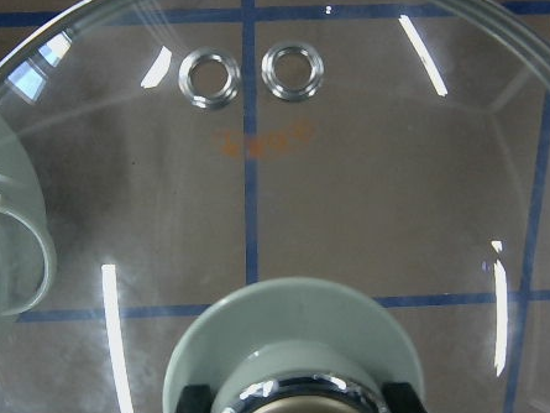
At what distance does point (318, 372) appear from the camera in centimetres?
13.3

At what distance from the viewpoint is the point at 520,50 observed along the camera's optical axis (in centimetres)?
20.7

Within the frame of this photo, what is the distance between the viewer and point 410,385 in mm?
147

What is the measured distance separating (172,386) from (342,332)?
4.7 centimetres

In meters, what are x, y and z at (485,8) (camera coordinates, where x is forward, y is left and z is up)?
(0.198, -0.072, 0.068)

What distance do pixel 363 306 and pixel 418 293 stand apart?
29.0cm

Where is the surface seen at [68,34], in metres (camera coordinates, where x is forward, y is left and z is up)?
(0.190, 0.070, 0.058)

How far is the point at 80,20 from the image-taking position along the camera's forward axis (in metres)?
0.188

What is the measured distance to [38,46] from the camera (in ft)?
0.616

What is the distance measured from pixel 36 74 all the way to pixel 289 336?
12.6 cm

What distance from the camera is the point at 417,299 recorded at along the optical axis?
43.1cm

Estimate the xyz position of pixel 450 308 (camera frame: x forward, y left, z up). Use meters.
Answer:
(0.425, -0.129, -0.075)

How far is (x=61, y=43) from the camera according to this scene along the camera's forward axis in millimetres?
192

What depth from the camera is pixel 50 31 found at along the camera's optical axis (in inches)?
7.35

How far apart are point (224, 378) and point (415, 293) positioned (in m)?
0.308

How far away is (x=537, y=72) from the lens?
21.1 centimetres
